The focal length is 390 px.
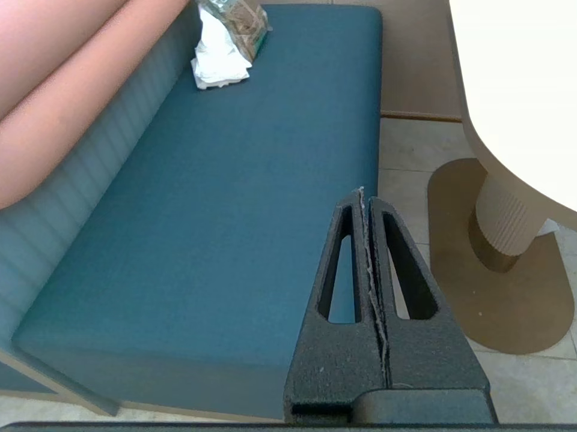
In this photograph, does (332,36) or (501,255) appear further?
(332,36)

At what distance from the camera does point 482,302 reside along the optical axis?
3.281 feet

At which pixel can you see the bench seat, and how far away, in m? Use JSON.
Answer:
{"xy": [212, 198], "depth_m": 0.765}

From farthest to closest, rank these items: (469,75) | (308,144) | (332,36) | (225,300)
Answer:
(332,36) > (308,144) > (225,300) > (469,75)

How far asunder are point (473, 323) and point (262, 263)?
0.64 meters

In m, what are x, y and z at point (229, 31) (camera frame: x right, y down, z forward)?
(-0.149, -0.477, 1.031)

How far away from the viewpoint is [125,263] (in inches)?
26.97

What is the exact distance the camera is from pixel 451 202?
1238mm

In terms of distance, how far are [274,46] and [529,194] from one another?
3.249 feet

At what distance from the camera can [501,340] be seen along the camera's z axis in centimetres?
93.2

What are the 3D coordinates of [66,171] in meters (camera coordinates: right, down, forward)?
(-0.382, -0.077, 0.717)

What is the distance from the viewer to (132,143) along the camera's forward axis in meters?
0.90

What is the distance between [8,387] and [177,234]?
55.2cm

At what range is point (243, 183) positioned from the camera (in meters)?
0.78

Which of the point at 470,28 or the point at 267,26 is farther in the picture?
the point at 267,26

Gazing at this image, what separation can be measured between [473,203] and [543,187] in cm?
98.6

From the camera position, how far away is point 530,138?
0.36 meters

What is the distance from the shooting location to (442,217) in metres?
1.21
